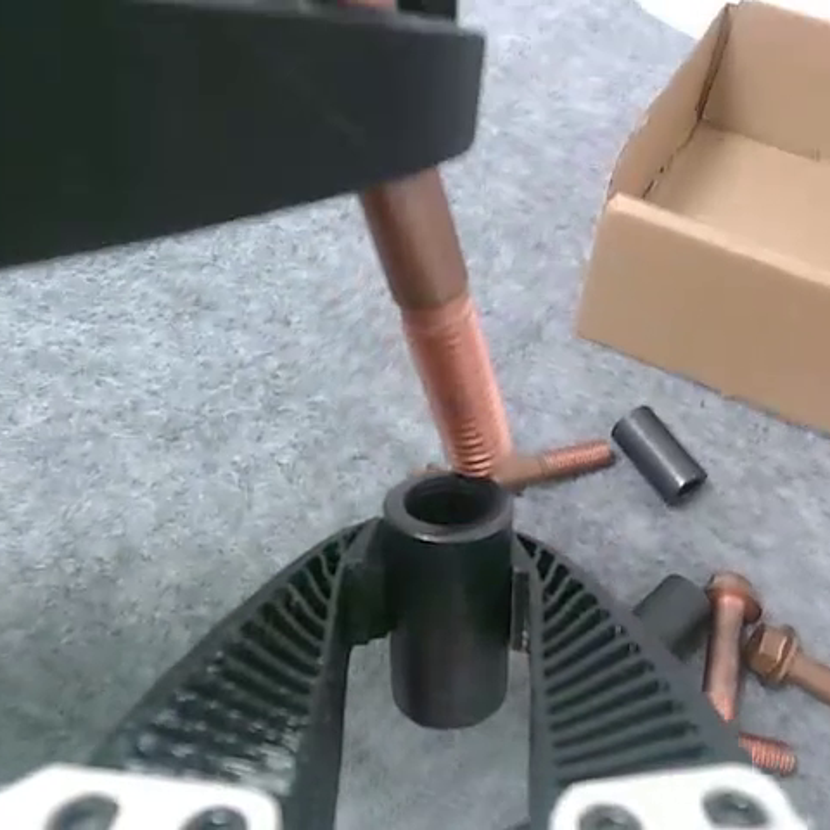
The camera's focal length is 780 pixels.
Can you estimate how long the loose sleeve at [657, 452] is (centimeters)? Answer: 3.6 centimeters.
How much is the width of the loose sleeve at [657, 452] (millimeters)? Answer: 18 millimeters.
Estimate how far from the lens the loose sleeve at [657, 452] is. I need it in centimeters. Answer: 27.6 centimeters.
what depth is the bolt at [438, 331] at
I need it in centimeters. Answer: 11.7 centimeters.
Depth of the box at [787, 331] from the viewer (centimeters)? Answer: 26.8 centimeters.
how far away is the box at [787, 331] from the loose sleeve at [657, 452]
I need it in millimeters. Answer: 60 millimeters.
